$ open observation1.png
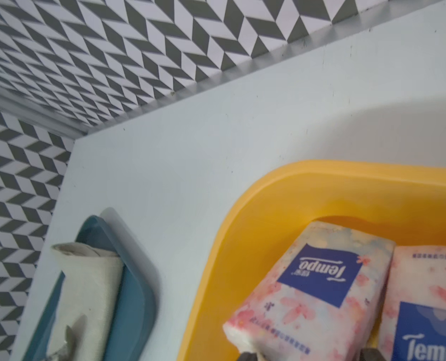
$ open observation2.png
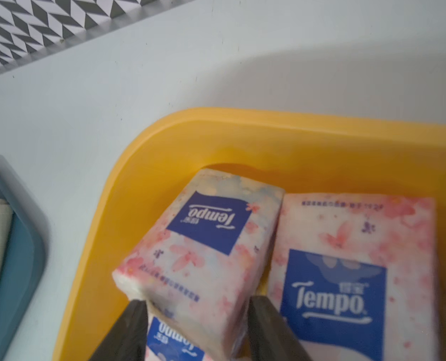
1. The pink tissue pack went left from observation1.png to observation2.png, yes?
yes
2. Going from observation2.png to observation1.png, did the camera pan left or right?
left
